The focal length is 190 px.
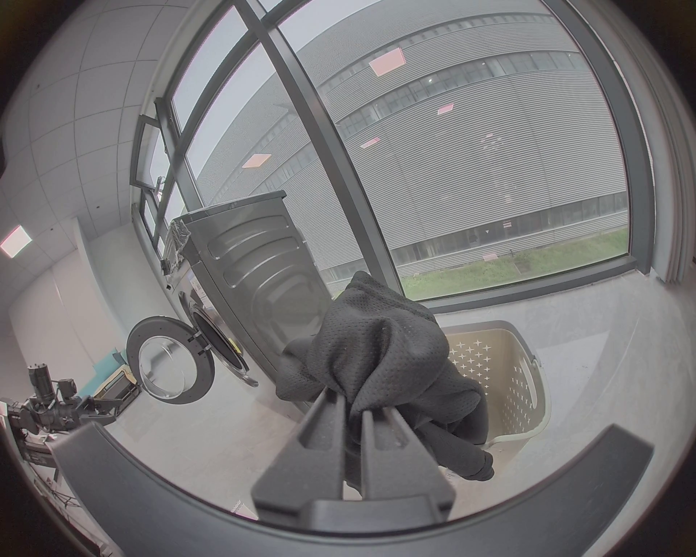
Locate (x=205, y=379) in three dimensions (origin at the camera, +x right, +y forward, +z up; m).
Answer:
(-0.673, 0.686, -0.478)

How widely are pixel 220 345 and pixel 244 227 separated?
56.8 cm

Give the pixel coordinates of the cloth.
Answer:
[384,349]

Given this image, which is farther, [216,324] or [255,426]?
[255,426]

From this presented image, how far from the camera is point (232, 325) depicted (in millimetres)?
413

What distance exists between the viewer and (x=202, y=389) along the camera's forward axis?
67.9cm

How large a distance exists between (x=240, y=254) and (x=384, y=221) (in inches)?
26.69

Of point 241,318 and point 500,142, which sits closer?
point 241,318

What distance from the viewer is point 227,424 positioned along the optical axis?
756mm

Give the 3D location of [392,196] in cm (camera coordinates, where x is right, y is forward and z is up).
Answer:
(20.6, 82.9, 38.6)

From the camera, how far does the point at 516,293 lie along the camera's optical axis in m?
0.72

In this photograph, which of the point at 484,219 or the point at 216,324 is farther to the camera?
the point at 484,219

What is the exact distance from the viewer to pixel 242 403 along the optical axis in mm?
888

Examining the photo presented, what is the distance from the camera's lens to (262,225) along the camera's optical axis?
21.26 inches

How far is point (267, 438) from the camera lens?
626 millimetres

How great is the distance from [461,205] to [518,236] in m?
0.32

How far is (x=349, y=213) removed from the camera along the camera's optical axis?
2.664ft

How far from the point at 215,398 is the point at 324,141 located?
166.9 cm
